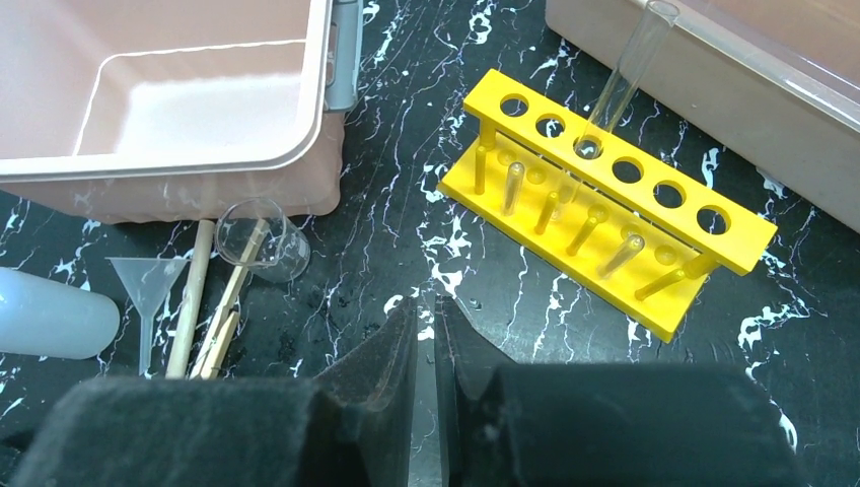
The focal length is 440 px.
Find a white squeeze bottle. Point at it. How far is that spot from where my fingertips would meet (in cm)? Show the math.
Where the fingertips would meet: at (407, 300), depth ≈ 14.9 cm
White squeeze bottle: at (58, 319), depth ≈ 33.7 cm
Forward = object depth - fingertip depth = 33.7 - 14.9 = 18.8 cm
Right of the fingertips ≈ -28.1 cm
Down from the fingertips ≈ 3.8 cm
Total distance = √(forward² + right² + down²) = √(18.8² + (-28.1)² + 3.8²) = 34.0 cm
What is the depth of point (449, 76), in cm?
45.8
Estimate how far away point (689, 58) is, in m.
0.350
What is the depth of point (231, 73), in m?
0.467
